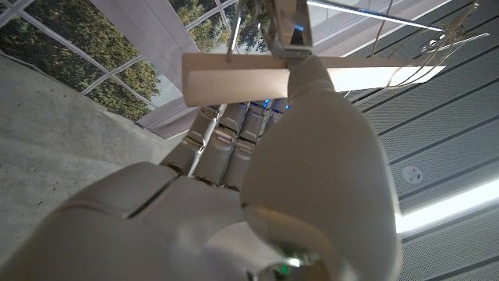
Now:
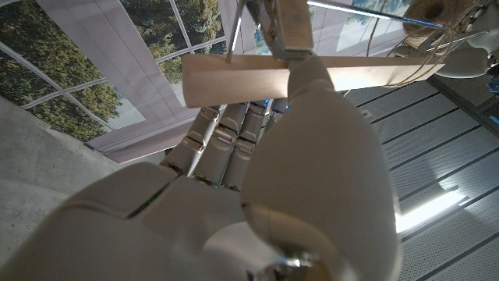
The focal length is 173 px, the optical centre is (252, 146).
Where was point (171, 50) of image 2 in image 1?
[200, 12]
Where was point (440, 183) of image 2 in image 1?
out of view
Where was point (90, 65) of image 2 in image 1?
[127, 43]
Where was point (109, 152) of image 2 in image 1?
[156, 129]
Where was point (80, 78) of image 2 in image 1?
[121, 58]
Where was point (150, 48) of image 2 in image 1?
[179, 14]
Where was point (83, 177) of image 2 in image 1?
[139, 153]
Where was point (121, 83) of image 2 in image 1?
[156, 58]
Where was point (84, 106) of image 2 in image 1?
[129, 86]
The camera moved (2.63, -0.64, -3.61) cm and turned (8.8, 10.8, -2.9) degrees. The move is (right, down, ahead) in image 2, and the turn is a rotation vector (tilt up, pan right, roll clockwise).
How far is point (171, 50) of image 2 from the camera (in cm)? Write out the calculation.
In image 1: (200, 12)
Lens distortion: small, but non-square pixels can throw off triangulation
Estimated depth: about 54.3 cm
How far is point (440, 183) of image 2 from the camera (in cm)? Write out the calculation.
In image 1: out of view, so can't triangulate
Estimated depth: about 128.8 cm
